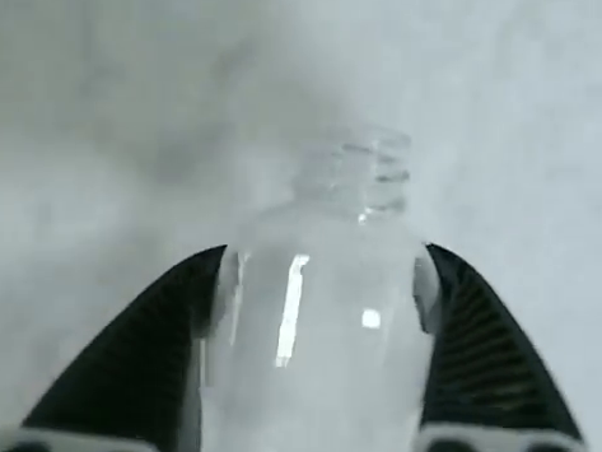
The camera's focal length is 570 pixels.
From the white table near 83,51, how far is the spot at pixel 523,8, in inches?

4.2 in

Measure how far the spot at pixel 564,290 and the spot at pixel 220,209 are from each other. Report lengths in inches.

4.0 in

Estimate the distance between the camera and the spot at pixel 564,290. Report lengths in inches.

6.5 in

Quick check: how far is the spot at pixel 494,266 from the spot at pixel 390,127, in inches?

2.0 in

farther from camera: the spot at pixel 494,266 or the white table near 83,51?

The spot at pixel 494,266

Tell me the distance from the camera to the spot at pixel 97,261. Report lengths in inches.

5.9 in

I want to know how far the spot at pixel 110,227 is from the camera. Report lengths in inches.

5.8 in

